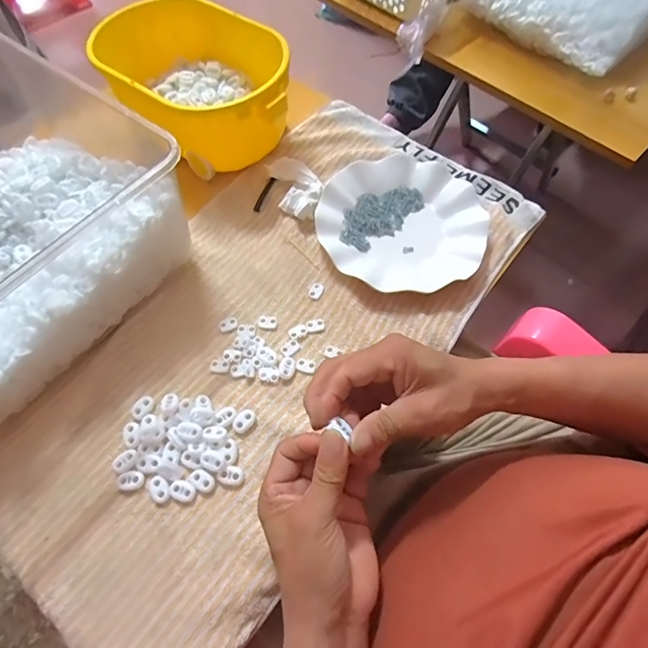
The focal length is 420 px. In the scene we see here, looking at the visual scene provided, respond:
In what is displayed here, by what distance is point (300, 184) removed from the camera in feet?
1.589

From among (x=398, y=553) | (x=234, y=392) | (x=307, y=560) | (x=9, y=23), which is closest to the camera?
(x=307, y=560)

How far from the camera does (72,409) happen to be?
38.8 cm

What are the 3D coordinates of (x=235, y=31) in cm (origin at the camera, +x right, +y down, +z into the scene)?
(-10.8, -35.5, 50.4)

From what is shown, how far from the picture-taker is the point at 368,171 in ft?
1.602

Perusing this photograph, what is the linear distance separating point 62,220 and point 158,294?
10.8 cm

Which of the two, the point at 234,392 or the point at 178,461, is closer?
the point at 178,461

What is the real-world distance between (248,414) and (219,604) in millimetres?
144

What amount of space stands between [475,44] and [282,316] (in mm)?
541

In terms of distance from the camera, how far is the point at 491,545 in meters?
0.271

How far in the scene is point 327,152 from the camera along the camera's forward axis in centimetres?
52.8

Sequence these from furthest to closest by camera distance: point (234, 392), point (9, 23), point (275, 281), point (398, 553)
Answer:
point (9, 23) > point (275, 281) > point (234, 392) > point (398, 553)

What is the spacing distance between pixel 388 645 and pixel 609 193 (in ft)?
5.449

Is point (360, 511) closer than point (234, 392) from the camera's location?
Yes

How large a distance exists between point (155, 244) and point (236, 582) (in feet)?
0.971

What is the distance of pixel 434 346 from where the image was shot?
1.341 ft

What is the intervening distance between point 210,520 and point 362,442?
0.157 metres

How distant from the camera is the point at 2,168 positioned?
435 mm

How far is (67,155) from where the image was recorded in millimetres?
432

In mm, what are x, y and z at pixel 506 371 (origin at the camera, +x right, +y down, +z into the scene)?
(137, 36, 312)

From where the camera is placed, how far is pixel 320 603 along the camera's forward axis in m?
0.255

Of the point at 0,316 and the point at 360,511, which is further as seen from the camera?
the point at 0,316

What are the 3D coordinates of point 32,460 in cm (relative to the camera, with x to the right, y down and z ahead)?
(-25.4, 11.9, 36.2)
